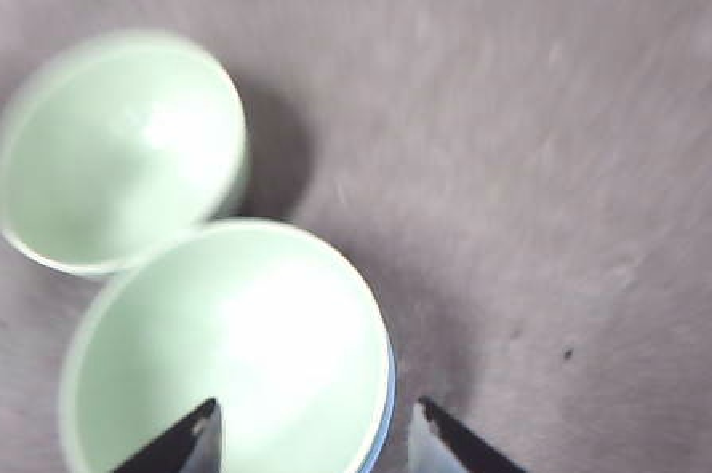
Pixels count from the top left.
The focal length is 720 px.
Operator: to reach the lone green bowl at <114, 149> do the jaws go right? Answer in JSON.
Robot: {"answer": false}
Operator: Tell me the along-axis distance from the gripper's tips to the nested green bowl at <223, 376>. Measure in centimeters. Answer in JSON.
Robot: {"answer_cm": 19.4}
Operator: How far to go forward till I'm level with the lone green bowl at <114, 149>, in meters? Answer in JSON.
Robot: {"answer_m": 0.294}
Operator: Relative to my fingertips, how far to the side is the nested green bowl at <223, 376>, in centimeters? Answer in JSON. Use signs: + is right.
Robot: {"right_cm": -4.6}
